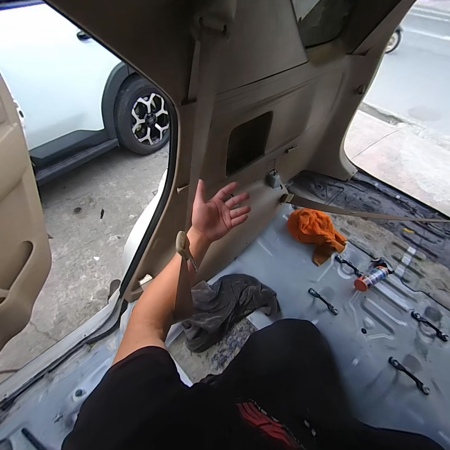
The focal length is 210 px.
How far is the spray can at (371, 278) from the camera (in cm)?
83.5
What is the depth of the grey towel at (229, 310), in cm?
81.0
